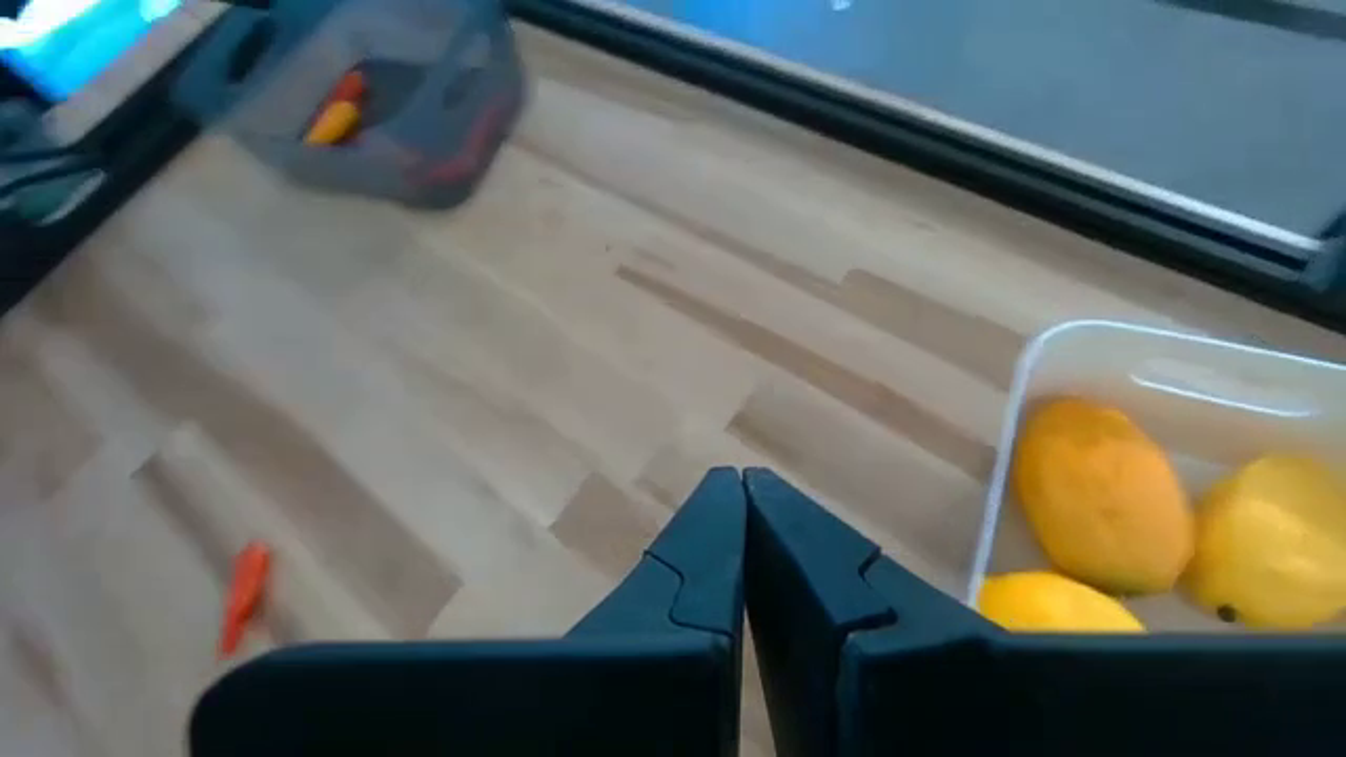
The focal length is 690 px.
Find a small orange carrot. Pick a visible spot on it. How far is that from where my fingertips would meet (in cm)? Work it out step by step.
Where the fingertips would meet: pixel (752, 497), depth ≈ 10.9 cm
Small orange carrot: pixel (255, 558), depth ≈ 36.7 cm
Ahead = object depth - fingertip depth = 36.7 - 10.9 = 25.8 cm
Right of the fingertips ≈ -24.4 cm
Down from the fingertips ≈ 7.8 cm
Total distance = √(ahead² + right² + down²) = √(25.8² + (-24.4)² + 7.8²) = 36.4 cm
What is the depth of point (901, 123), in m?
0.382
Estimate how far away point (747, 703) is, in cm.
28.9
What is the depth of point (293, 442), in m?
0.398
